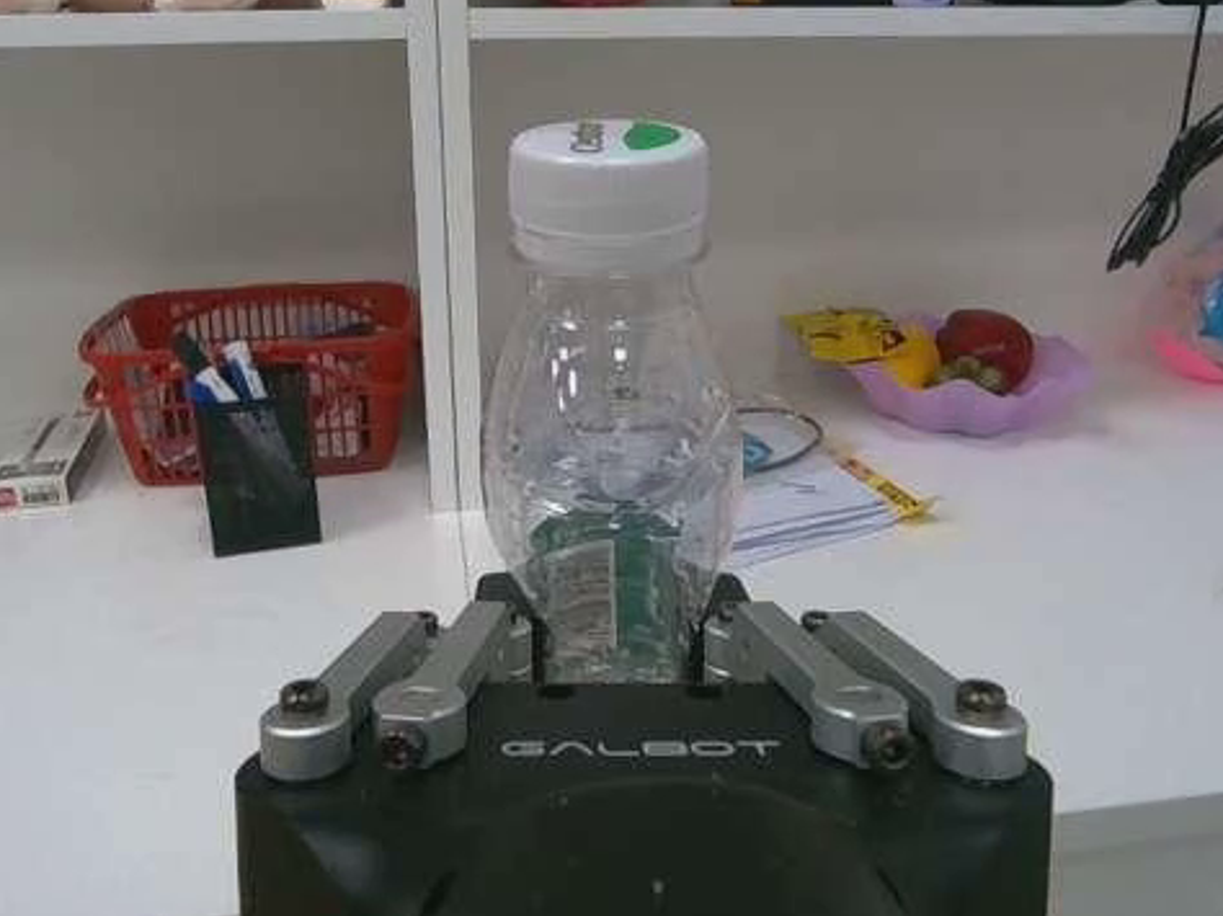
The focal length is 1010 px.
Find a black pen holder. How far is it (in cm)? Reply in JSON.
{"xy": [259, 465], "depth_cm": 66.3}
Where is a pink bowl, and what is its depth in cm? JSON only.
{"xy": [955, 378], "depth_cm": 84.3}
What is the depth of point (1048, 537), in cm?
69.1
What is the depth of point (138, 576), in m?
0.654
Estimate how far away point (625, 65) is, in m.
0.885
